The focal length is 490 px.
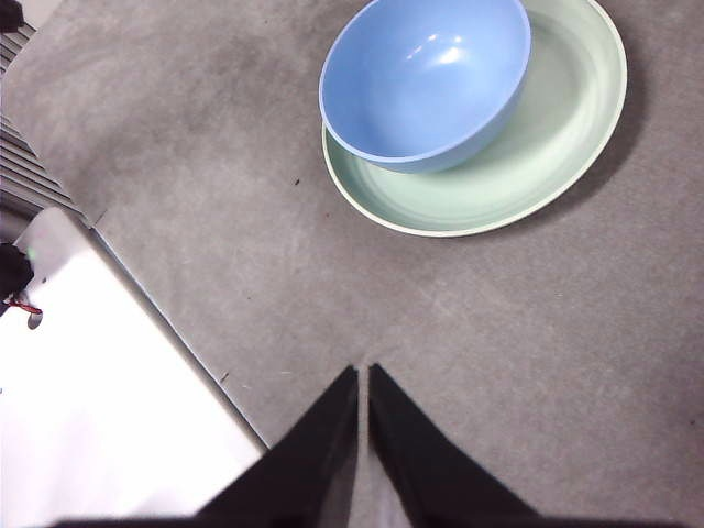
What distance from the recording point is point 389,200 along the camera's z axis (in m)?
0.343

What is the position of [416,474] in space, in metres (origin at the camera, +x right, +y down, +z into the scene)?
(0.008, 0.032, 0.075)

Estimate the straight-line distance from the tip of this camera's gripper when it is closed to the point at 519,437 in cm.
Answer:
18.7

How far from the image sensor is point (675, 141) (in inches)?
11.45

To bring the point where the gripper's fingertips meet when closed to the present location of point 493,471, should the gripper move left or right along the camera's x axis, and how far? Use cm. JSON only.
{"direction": "right", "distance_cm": 7.2}

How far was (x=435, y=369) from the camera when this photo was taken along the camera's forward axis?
0.304 m

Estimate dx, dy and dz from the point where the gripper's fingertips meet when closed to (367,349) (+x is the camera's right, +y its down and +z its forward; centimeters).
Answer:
(0.4, 2.7, 20.2)

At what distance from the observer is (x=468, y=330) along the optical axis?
0.996 feet

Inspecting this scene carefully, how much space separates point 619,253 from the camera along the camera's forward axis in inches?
11.15

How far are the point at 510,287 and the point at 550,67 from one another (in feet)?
0.503

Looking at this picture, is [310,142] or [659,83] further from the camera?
[310,142]

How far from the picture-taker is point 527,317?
0.959ft

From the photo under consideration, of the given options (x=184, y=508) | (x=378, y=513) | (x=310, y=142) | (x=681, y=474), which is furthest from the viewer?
(x=310, y=142)

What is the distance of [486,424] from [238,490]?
0.237 metres

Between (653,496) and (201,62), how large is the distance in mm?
492

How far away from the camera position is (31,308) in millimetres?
459

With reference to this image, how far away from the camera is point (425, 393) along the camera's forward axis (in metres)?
0.302

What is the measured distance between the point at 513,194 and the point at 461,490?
265mm

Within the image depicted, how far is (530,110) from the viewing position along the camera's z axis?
328 millimetres

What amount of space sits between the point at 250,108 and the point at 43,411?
31.1 centimetres

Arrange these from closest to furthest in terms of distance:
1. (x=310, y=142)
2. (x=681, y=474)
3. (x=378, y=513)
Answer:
1. (x=681, y=474)
2. (x=378, y=513)
3. (x=310, y=142)

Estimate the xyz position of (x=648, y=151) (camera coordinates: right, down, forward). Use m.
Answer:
(0.170, -0.066, 0.295)

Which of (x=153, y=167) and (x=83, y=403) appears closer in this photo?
(x=83, y=403)

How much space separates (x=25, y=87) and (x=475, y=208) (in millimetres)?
581

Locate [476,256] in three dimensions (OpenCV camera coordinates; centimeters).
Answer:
(7.4, -0.4, 31.6)

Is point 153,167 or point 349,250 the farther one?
point 153,167

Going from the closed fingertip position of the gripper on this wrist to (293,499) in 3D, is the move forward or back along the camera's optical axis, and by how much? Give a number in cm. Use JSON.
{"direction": "back", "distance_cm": 5.4}
